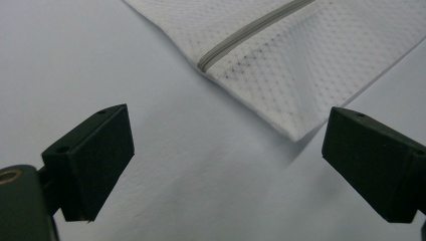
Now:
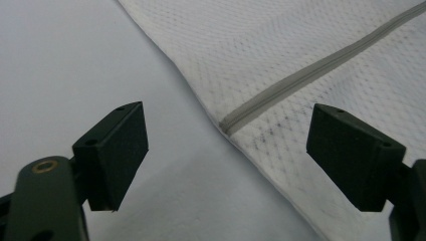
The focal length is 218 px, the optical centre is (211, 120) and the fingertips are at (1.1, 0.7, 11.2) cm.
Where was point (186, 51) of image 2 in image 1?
[169, 17]
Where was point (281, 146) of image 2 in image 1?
[247, 72]
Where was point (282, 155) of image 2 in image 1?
[248, 78]
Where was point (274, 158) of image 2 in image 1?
[242, 81]
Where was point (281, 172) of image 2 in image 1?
[249, 92]
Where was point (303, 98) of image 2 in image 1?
[267, 34]
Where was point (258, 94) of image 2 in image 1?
[228, 37]
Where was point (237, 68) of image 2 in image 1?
[212, 22]
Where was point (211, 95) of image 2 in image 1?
[189, 45]
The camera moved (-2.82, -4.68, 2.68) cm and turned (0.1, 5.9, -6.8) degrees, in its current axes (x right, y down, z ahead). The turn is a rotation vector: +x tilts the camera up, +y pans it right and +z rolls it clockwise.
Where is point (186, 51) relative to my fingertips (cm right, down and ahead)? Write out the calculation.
In image 1: (169, 17)
Lens distortion: small
Corrected for the turn = (169, 17) rotated by (-0.1, -5.9, 6.8) degrees = (158, 9)
Disparity in y = 9 - 51 = -42 px
Pixels from centre = 9 - 120 = -111 px
Depth = (focal length * move down - pixels from centre * move ahead) / disparity = (218 * (-4.68) - (-111) * 2.68) / (-42) = (-1020.24 - (-297.48)) / (-42) = -722.76 / (-42) = 17.2 cm
Right of the camera = (x - centre x) * depth / focal length = (186 - 211) * 17.2 / 218 = -2.0 cm
Down from the camera = (y - centre y) * depth / focal length = (51 - 120) * 17.2 / 218 = -5.4 cm
Offset = (right, down, depth) - fingertips = (-2.0, -5.4, 17.2) - (1.1, 0.7, 11.2) = (-3.1, -6.1, 6.0) cm
Between the fingers? no
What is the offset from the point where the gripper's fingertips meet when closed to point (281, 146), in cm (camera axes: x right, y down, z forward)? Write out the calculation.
In image 1: (247, 72)
Lens distortion: small
Corrected for the turn = (247, 72) rotated by (-0.1, -5.9, 6.8) degrees = (230, 76)
Disparity in y = 76 - 146 = -70 px
Pixels from centre = 76 - 120 = -44 px
Depth = (focal length * move down - pixels from centre * move ahead) / disparity = (218 * (-4.68) - (-44) * 2.68) / (-70) = (-1020.24 - (-117.92)) / (-70) = -902.32 / (-70) = 12.9 cm
Right of the camera = (x - centre x) * depth / focal length = (281 - 211) * 12.9 / 218 = 4.1 cm
Down from the camera = (y - centre y) * depth / focal length = (146 - 120) * 12.9 / 218 = 1.5 cm
Offset = (right, down, depth) - fingertips = (4.1, 1.5, 12.9) - (1.1, 0.7, 11.2) = (3.0, 0.8, 1.7) cm
Between the fingers? maybe
